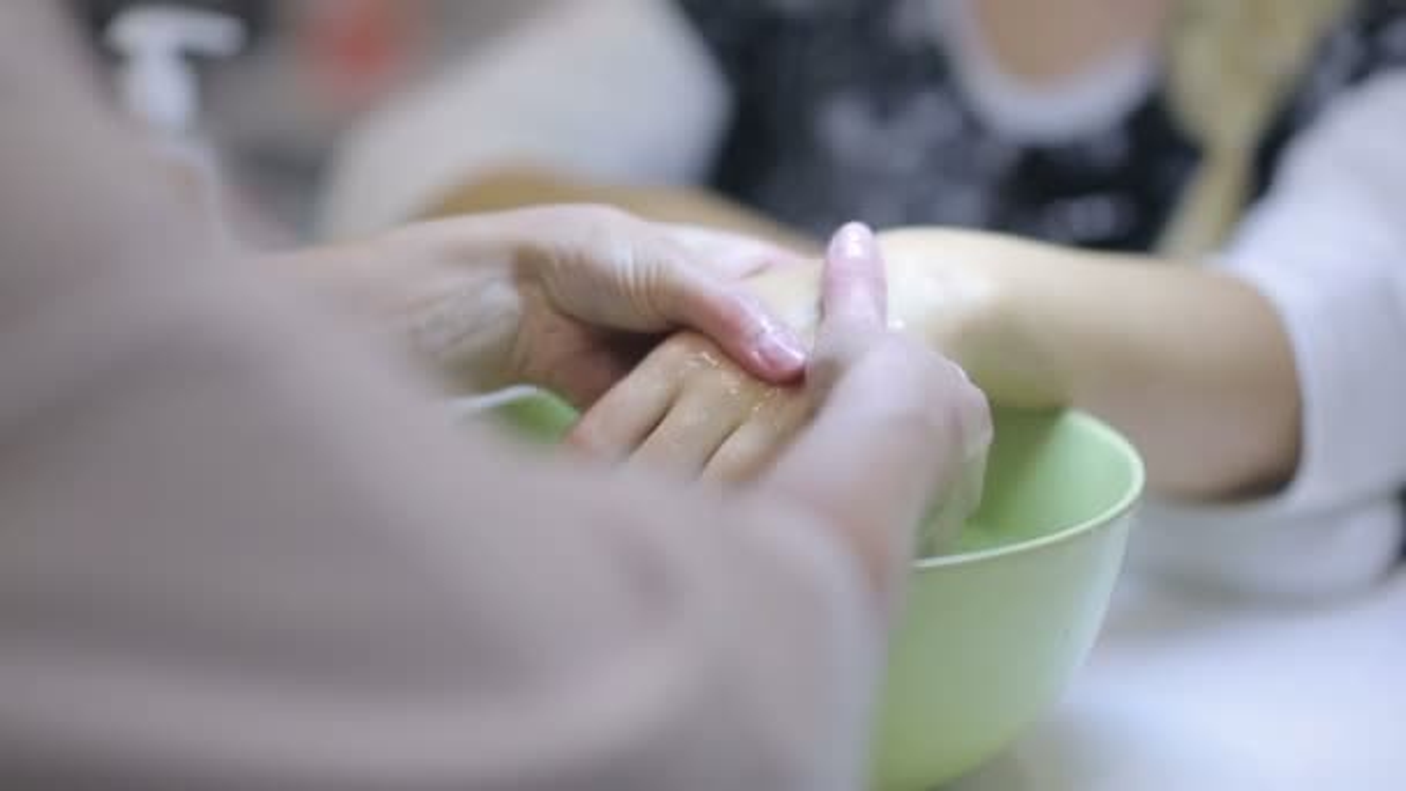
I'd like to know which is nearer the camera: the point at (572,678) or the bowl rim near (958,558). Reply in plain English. Of the point at (572,678) and the bowl rim near (958,558), the shallower in depth is the point at (572,678).
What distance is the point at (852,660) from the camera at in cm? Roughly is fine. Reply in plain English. The estimated depth of the point at (852,660) from the camera is 52 centimeters.
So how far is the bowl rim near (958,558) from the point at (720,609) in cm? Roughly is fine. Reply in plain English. Measured point to point, the bowl rim near (958,558) and the point at (720,609) are 15 centimeters apart.
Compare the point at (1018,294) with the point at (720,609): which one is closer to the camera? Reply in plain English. Comparing the point at (1018,294) with the point at (720,609), the nearer to the camera is the point at (720,609).
